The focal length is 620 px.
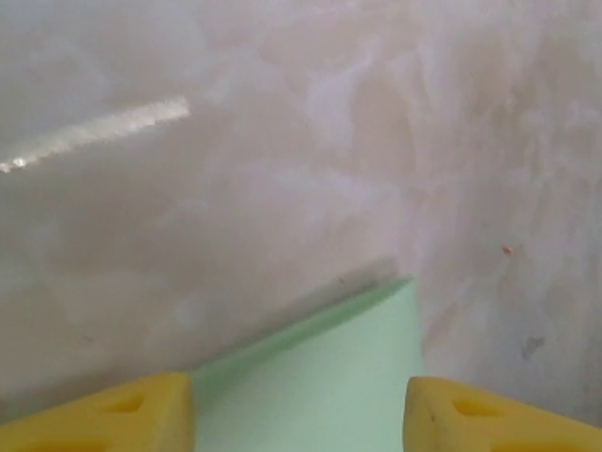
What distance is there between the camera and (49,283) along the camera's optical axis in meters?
0.085

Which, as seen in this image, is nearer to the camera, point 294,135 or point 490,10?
point 294,135

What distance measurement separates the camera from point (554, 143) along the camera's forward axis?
7.33 inches

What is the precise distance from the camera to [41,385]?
0.086 m

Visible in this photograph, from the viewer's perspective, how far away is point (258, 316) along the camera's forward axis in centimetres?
11.1

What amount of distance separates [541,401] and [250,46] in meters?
0.142

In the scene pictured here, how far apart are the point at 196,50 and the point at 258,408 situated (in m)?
0.063

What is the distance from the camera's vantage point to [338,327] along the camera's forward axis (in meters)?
0.123

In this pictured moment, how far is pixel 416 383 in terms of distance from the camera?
89 millimetres

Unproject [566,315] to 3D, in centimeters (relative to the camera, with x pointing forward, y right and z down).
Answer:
(19.7, 8.4, 2.8)

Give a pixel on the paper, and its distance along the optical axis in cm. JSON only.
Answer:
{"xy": [329, 379], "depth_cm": 12.4}

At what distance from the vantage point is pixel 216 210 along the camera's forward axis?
0.104m

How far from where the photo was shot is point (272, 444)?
0.379ft

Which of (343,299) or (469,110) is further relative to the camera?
(469,110)

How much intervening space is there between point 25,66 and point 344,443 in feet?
0.305

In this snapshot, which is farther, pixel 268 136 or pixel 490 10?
pixel 490 10

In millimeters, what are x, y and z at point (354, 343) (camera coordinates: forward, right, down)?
(127, 11, 24)

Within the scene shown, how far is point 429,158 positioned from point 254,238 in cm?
5.4
